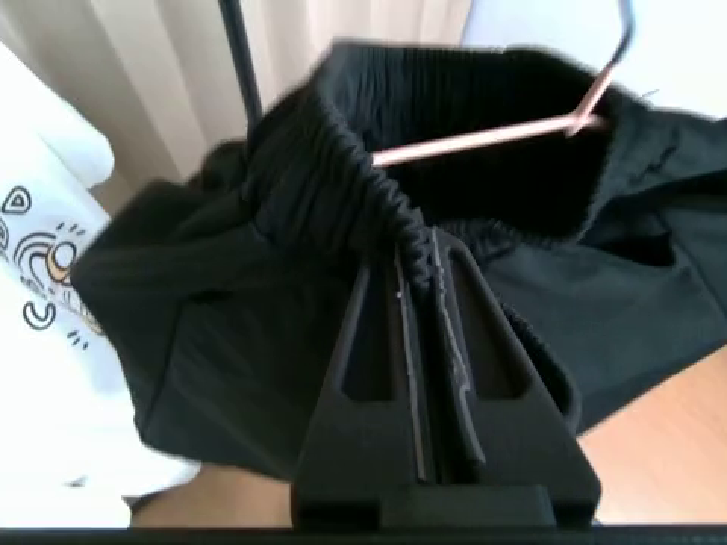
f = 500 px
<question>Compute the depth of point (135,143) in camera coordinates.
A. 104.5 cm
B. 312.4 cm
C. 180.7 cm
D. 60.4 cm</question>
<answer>A</answer>
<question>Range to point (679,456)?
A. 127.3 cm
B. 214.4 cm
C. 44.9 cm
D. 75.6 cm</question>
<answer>A</answer>
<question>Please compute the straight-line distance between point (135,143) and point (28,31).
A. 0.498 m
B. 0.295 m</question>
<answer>B</answer>
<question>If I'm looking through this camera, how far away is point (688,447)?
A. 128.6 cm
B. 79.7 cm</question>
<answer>A</answer>
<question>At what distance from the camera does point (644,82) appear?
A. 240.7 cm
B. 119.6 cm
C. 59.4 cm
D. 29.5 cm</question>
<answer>B</answer>
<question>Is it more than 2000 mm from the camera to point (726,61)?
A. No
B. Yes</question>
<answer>A</answer>
